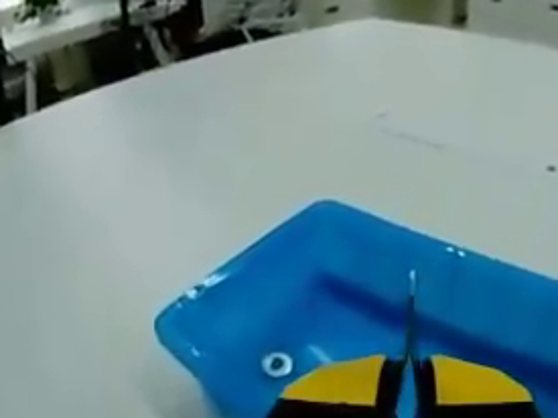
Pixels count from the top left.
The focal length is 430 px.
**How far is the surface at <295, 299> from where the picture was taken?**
24.1 centimetres

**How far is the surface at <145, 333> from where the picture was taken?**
24.2 centimetres

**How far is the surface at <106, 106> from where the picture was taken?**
60.4 centimetres

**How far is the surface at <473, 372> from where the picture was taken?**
9.1 centimetres

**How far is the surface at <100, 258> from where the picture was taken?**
30.6 centimetres

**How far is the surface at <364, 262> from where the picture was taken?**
23.2 centimetres

